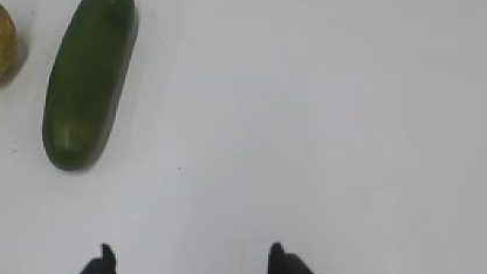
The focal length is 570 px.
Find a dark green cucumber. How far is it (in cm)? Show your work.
Location: (87, 75)
Edges: (54, 65), (122, 83)
Size in pixels = sqrt((122 - 54)^2 + (83 - 65)^2) = 70 px
Actual size ≈ 5.2 cm
Distance = focal length * actual size / size in pixels = 570 * 5.2 / 70 = 42.3 cm
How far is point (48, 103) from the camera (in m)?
0.387
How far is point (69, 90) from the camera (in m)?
0.385
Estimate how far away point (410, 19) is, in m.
0.506
